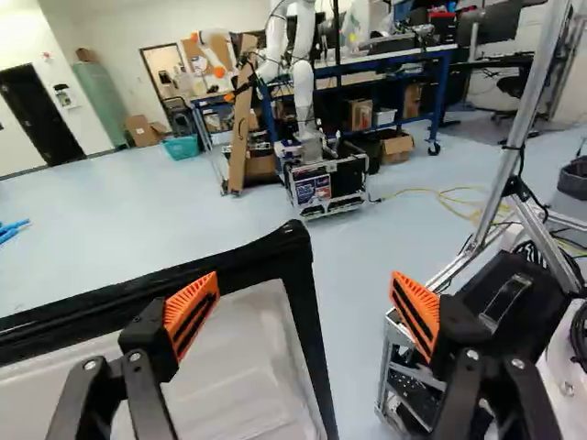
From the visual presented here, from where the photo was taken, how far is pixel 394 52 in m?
1.999

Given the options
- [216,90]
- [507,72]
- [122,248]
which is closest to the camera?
[122,248]

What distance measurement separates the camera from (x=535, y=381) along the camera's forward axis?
0.294 ft

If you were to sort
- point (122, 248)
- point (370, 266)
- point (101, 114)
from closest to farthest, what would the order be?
point (370, 266)
point (122, 248)
point (101, 114)

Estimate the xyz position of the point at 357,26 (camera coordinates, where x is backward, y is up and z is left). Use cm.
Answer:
(-210.4, 198.8, -52.9)

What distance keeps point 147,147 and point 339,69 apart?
5342 mm

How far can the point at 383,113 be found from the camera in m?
2.208

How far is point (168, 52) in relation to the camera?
15.786 ft

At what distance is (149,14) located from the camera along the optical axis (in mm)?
4424

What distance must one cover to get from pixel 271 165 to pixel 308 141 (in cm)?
86.4

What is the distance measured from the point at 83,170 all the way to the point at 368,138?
5.311 meters

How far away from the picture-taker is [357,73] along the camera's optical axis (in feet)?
6.487

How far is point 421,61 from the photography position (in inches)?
81.03

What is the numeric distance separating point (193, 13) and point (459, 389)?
6952 millimetres

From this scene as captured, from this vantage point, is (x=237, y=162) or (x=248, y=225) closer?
(x=248, y=225)

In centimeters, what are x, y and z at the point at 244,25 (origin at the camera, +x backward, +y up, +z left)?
(-482.2, 458.1, 131.8)

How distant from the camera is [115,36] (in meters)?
4.456

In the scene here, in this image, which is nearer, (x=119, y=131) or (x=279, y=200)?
(x=279, y=200)

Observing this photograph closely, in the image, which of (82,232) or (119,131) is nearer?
(82,232)

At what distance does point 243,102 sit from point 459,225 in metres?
1.979

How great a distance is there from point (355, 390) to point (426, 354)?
0.838 m

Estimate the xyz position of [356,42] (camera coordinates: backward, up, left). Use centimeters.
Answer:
(-216.9, 187.4, -53.4)

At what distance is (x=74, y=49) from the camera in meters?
4.291
